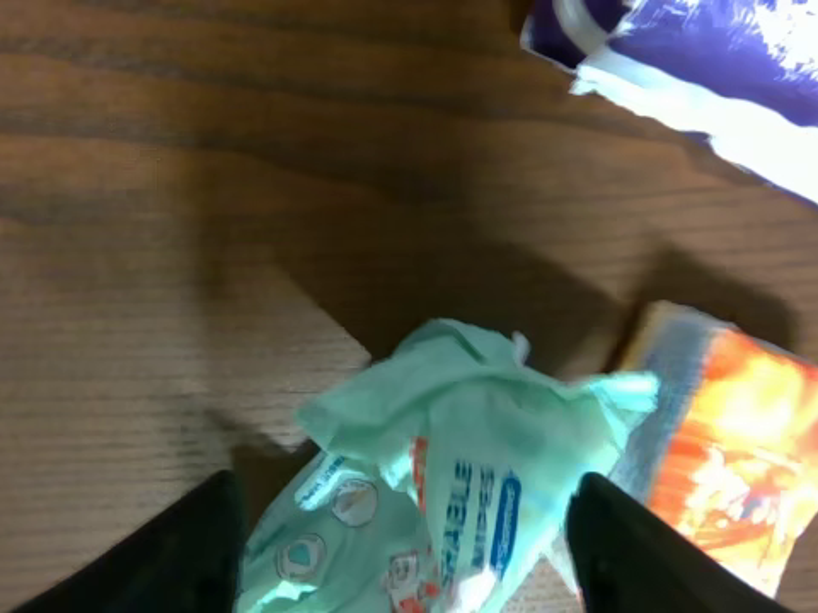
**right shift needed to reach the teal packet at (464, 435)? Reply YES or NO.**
YES

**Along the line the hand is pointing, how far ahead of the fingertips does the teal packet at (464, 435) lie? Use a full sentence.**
Measured along the approach axis, the fingertips are short of the teal packet at (464, 435) by 1 cm.

